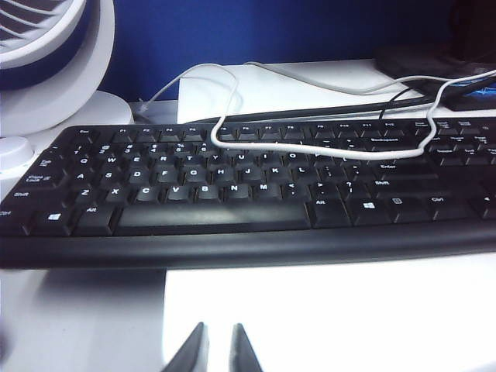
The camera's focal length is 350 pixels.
How far do I need to slide sideways to line up with the white fan located at <54, 70> in cm? Count left as positive.
+20

What advance is still needed to bring the fingertips level with the white fan located at <54, 70> in cm?
32

Do you know how far the fingertips are from the black keyboard located at <232, 194> in cm?
13

